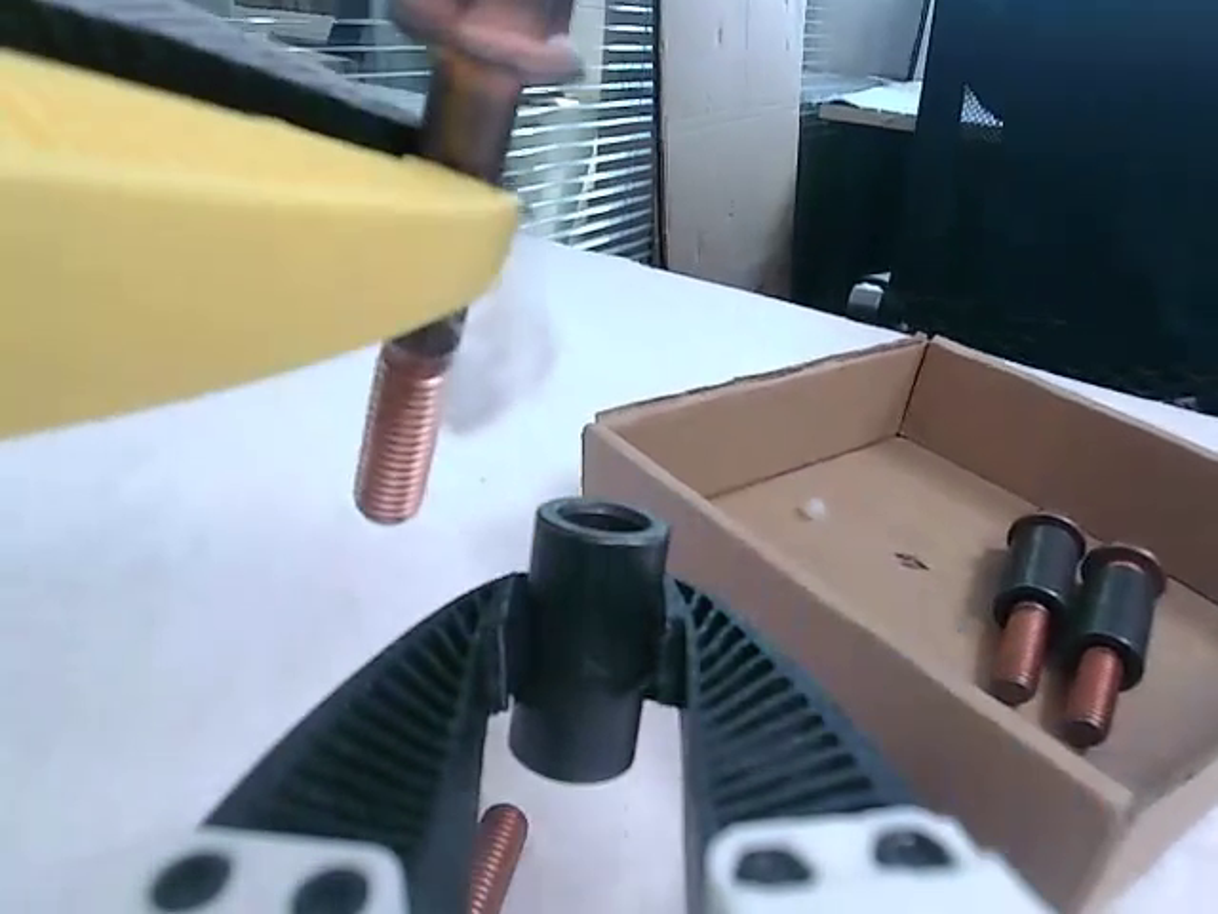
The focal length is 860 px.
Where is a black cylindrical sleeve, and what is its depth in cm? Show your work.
Pixel: (598, 655)
Edges: (574, 780), (606, 502)
Span in pixels = √((606 - 574)² + (780 - 502)²) = 280 px
Actual span ≈ 4.0 cm
Distance = focal length × actual span / span in pixels = 860 × 4.0 / 280 = 12.3 cm
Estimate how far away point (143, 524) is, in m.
0.28
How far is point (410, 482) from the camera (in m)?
0.14
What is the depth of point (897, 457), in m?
0.30
